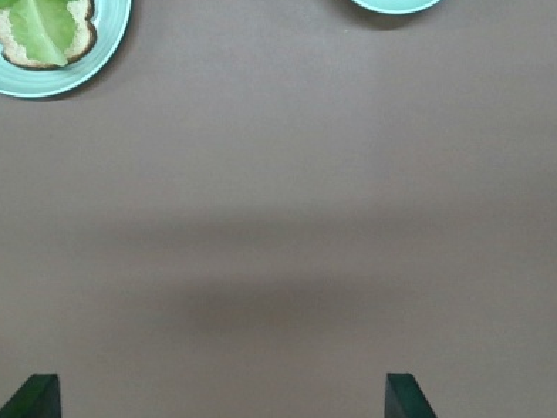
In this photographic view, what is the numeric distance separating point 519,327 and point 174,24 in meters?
0.464

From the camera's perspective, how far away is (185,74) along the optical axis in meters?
0.531

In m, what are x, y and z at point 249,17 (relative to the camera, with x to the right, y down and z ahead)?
(-0.028, -0.185, 0.522)

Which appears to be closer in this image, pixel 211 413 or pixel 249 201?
pixel 249 201

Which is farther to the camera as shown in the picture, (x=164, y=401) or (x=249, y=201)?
(x=164, y=401)

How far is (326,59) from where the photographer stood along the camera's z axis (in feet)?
1.739

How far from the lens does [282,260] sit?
1.848 feet

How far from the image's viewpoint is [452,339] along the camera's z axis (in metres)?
0.581

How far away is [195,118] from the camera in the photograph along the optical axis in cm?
53.8

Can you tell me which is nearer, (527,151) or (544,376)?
(527,151)

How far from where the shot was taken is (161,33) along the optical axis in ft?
1.718

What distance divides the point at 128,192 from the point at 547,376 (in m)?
0.472

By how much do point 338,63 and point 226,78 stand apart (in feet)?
0.362

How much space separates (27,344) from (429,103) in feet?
1.581

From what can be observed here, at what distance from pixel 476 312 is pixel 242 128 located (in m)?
0.304

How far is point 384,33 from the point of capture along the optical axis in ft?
1.729

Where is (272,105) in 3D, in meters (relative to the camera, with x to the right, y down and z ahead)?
(-0.007, -0.102, 0.537)

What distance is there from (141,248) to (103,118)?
136 mm

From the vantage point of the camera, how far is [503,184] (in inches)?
21.82

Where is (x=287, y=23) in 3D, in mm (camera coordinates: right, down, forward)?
(9, -180, 524)

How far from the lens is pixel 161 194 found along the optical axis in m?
0.550
